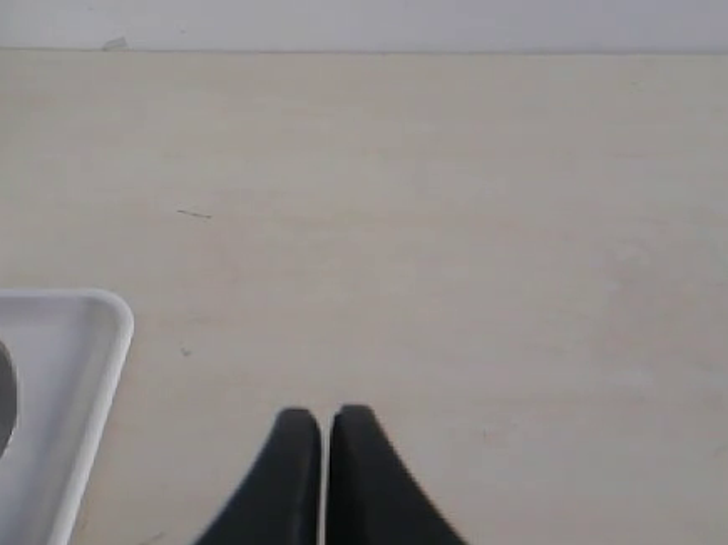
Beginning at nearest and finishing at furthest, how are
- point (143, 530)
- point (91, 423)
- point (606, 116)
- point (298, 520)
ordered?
point (298, 520), point (143, 530), point (91, 423), point (606, 116)

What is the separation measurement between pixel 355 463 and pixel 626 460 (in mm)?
266

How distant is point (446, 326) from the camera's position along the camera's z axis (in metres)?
0.398

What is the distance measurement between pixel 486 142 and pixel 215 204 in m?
0.183

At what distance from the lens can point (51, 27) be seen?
64.8cm

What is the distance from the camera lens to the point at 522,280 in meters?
0.427

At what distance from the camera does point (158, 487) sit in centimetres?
32.3

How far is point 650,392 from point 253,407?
172mm

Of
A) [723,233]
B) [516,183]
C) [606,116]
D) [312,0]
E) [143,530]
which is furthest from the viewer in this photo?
[312,0]

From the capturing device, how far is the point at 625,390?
36.6 centimetres

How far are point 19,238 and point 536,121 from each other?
1.112ft

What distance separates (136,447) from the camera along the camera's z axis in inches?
13.32

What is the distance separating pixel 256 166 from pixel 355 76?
149 millimetres

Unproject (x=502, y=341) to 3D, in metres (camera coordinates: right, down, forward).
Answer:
(0.065, 0.032, 0.391)

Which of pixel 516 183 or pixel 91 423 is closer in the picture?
pixel 91 423

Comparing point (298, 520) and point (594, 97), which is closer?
point (298, 520)

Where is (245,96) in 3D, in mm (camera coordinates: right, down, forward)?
(-87, -129, 596)

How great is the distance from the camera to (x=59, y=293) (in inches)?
15.60

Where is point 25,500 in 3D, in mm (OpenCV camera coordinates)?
(-129, 87, 316)

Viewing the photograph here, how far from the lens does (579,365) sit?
37.8 centimetres

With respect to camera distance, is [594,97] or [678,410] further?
[594,97]

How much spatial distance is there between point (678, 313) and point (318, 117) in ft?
0.905

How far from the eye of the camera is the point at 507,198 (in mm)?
487
